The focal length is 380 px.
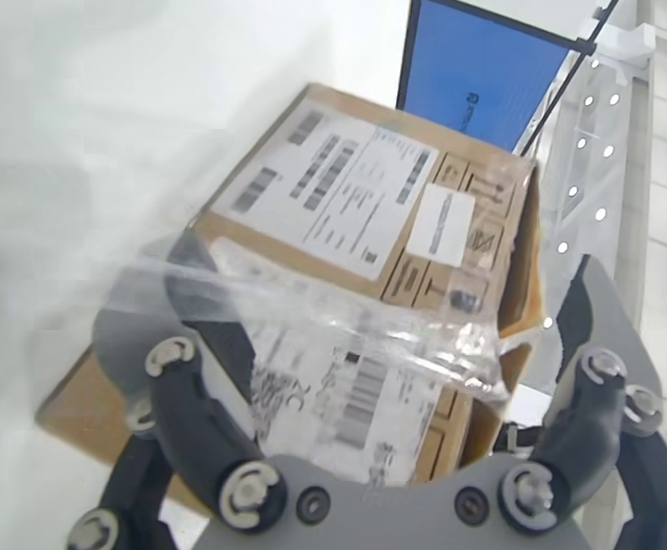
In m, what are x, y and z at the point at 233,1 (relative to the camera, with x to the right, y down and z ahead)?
(-0.045, -0.121, 0.162)

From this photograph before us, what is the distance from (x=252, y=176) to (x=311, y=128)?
0.05 metres

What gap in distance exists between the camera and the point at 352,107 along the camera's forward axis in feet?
0.80

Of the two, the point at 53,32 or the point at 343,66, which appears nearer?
the point at 53,32

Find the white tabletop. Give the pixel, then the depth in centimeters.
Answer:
[41, 64], 10.9 centimeters

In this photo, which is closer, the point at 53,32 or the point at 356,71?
the point at 53,32

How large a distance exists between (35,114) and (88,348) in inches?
4.13

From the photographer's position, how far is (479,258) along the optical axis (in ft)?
0.63

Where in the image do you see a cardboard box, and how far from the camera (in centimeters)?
(355, 190), 21.2 centimeters

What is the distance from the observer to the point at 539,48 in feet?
6.22

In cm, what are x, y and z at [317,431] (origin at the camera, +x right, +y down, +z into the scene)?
(-0.6, 6.5, 16.2)

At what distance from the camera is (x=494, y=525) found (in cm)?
6.1

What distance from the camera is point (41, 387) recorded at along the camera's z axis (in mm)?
166

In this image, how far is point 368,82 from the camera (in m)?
0.36

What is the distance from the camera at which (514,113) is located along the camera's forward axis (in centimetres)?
233.0

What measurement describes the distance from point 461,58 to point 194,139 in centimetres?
256.6

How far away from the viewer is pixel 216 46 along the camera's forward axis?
0.17 meters

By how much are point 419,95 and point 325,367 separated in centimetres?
286.8
